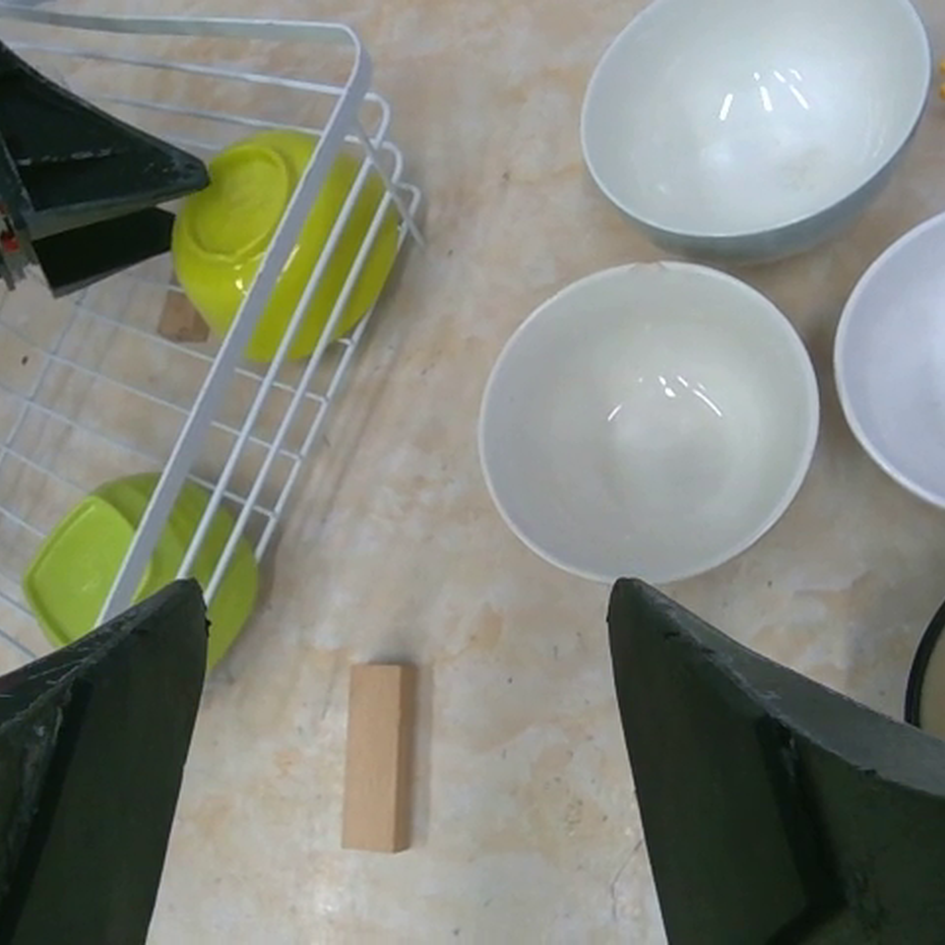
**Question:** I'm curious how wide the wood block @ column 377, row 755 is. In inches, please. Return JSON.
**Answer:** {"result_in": 1.1}

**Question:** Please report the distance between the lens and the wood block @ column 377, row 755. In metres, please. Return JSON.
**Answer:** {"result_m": 0.354}

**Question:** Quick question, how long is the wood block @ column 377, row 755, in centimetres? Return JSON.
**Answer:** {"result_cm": 7.6}

